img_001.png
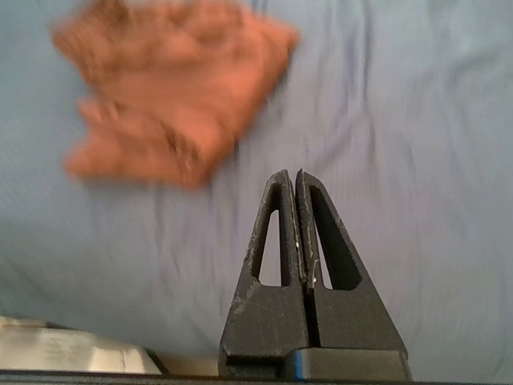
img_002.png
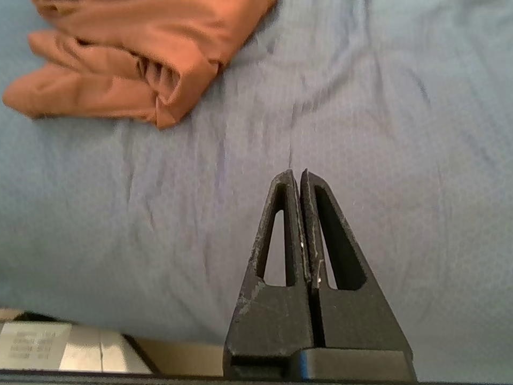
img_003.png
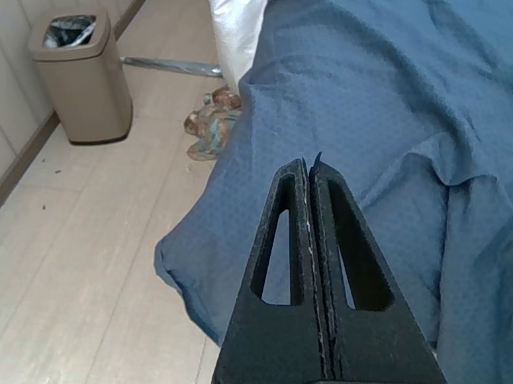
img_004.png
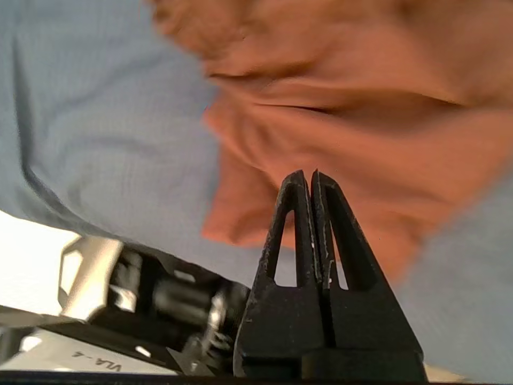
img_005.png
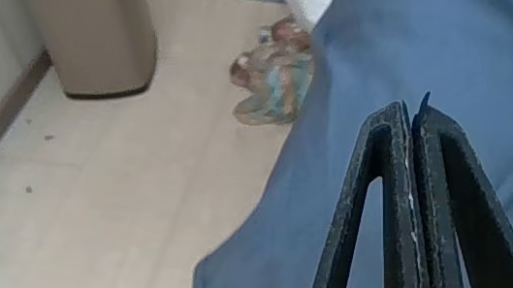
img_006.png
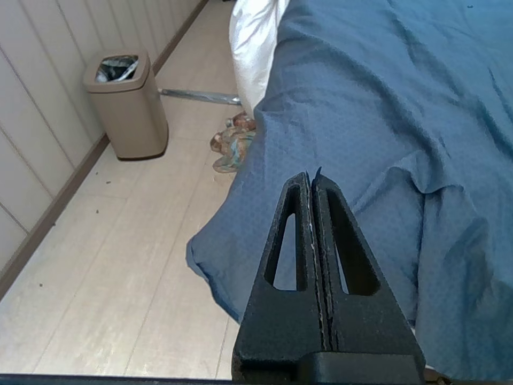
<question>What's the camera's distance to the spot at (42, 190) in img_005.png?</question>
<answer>120.5 cm</answer>
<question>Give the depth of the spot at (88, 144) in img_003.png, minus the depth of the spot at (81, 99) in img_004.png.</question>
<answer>98.3 cm</answer>
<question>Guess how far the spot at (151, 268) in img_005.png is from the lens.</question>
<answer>106.9 cm</answer>
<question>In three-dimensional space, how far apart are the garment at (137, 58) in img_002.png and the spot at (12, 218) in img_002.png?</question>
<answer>14.3 cm</answer>
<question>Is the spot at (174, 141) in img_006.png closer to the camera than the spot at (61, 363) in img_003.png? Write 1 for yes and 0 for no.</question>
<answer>0</answer>
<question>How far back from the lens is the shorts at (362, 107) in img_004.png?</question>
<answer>22.5 cm</answer>
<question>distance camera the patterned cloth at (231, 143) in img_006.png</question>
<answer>125.8 cm</answer>
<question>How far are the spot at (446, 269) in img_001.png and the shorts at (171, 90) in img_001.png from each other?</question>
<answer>31.9 cm</answer>
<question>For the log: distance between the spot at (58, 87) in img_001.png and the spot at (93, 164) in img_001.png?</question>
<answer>15.2 cm</answer>
